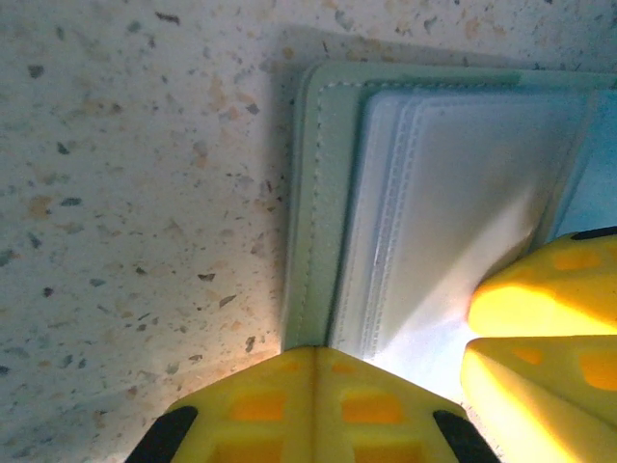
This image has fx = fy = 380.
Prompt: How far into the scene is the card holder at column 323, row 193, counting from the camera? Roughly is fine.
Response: Its depth is about 0.07 meters.

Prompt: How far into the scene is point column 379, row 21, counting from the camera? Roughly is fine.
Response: Its depth is about 0.07 meters.

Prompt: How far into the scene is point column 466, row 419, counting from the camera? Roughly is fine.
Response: Its depth is about 0.06 meters.

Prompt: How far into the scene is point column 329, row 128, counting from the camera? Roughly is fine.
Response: Its depth is about 0.07 meters.

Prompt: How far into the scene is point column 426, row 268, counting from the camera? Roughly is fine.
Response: Its depth is about 0.09 meters.

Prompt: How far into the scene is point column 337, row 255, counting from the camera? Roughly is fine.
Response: Its depth is about 0.08 meters.

